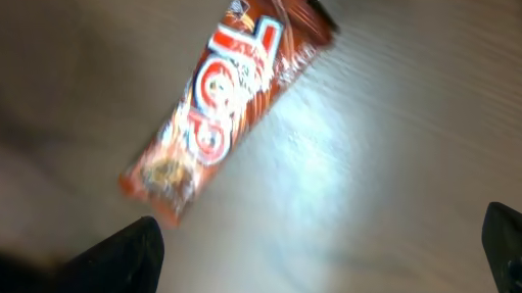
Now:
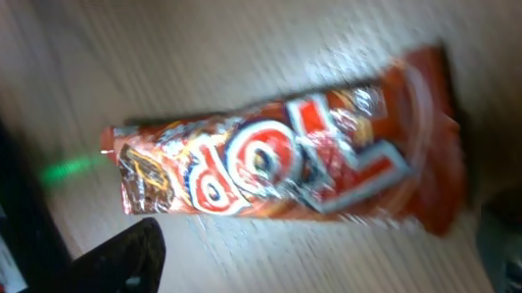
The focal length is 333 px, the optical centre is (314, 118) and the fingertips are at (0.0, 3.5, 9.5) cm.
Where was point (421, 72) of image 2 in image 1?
out of view
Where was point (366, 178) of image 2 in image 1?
[268, 46]
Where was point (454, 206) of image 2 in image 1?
[319, 22]
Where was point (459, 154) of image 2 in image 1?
[303, 1]
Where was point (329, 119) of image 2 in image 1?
[231, 31]
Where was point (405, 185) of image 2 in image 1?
[285, 34]
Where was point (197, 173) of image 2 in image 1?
[192, 136]
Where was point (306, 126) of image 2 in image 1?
[227, 46]
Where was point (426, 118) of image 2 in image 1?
out of view
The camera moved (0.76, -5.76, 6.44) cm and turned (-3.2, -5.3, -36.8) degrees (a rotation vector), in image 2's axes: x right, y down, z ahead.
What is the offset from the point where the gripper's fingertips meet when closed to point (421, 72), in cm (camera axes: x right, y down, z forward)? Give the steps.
Match in image 1: out of view, so can't triangulate
Depth ~ 8.8 cm
Right of the camera = (x - centre x) * depth / focal length = (421 - 314) * 8.8 / 333 = 2.8 cm
Down from the camera = (y - centre y) * depth / focal length = (72 - 118) * 8.8 / 333 = -1.2 cm
Offset = (right, down, depth) - fingertips = (2.8, -1.2, 8.8) - (0.0, 3.5, 9.5) = (2.8, -4.7, -0.7) cm
Would closing now pinch that exact spot? no
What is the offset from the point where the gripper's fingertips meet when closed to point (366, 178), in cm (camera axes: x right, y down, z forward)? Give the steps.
Match in image 1: (268, 46)
Lens distortion: small
Corrected for the turn = (268, 46) rotated by (3.2, 5.3, 36.8) degrees = (355, 24)
Parallax in y = 24 - 178 = -154 px
Pixels from centre = 24 - 118 = -94 px
Depth = (focal length * move down - pixels from centre * move ahead) / parallax = (333 * (-5.76) - (-94) * 6.44) / (-154) = (-1918.08 - (-605.36)) / (-154) = -1312.72 / (-154) = 8.5 cm
Right of the camera = (x - centre x) * depth / focal length = (366 - 314) * 8.5 / 333 = 1.3 cm
Down from the camera = (y - centre y) * depth / focal length = (178 - 118) * 8.5 / 333 = 1.5 cm
Offset = (right, down, depth) - fingertips = (1.3, 1.5, 8.5) - (0.0, 3.5, 9.5) = (1.3, -2.0, -1.0) cm
Would closing now pinch that exact spot? no
